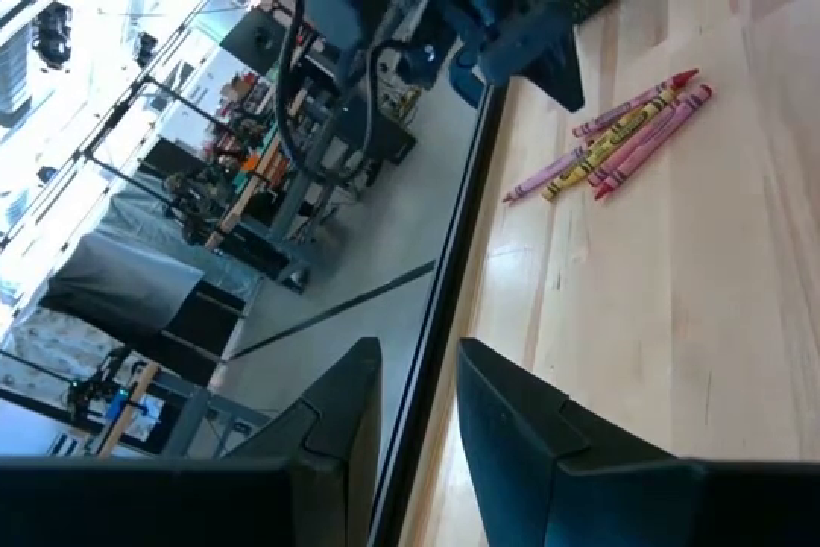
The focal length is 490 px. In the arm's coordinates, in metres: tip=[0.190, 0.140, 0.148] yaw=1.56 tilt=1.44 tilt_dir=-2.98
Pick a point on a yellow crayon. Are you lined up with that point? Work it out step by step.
Yellow crayon: pixel (637, 119)
Where the gripper would land if lowered vertically: below the image
Gap right in the image ~ 0.090 m
Gap up in the image ~ 0.268 m
Image right, in the arm's axes = (cos(yaw), sin(yaw)) = (cos(1.56), sin(1.56)) = (0.011, 1.000)
Image up, in the arm's axes = (-sin(yaw), cos(yaw)) = (-1.000, 0.011)
Move = gap right * image right + gap up * image up = 0.090 * (0.011, 1.000) + 0.268 * (-1.000, 0.011) = (-0.267, 0.093) m
New position = tip + move = (0.190, 0.140) + (-0.267, 0.093) = (-0.077, 0.233) m
Length of the move = sqrt((-0.267)**2 + 0.093**2) = 0.283 m
Lined up (within 0.02 m)? 0.283 >= 0.02, so no
